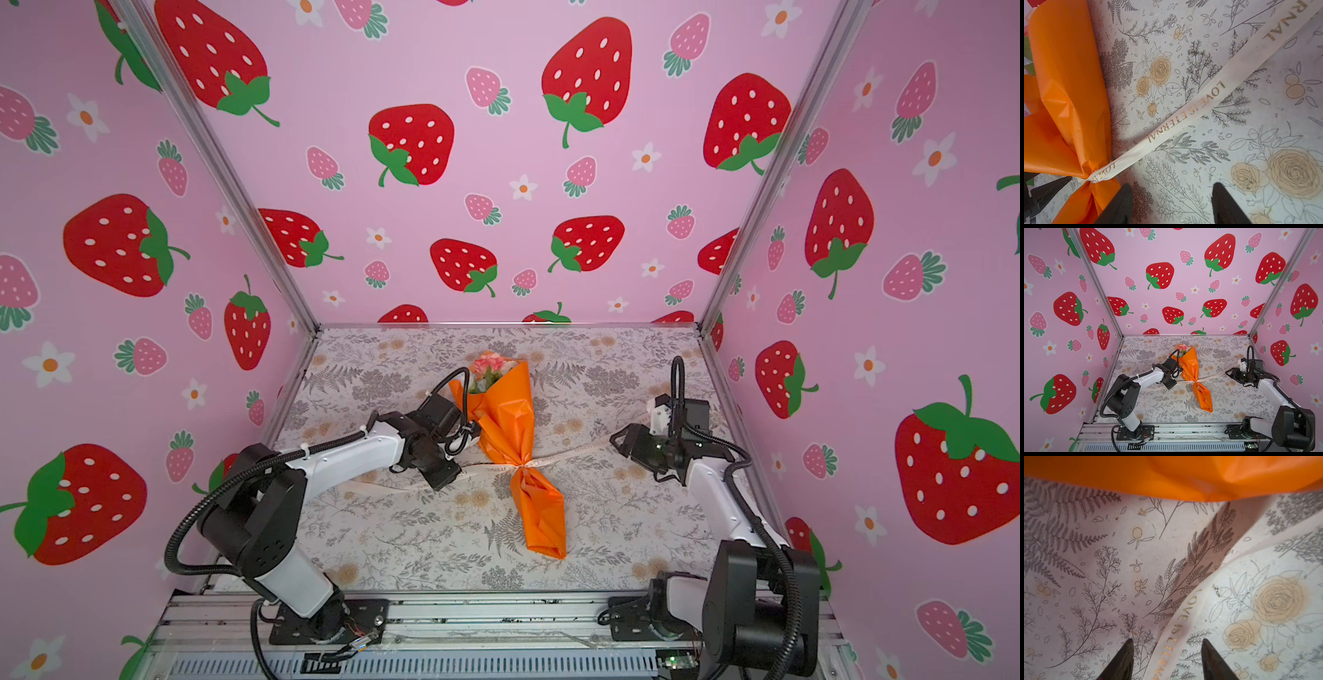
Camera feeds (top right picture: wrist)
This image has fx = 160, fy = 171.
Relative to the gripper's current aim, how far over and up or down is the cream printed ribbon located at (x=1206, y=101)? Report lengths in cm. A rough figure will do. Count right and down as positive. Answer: [4, 0]
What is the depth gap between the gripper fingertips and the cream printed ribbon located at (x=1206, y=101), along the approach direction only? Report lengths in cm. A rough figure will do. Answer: 10
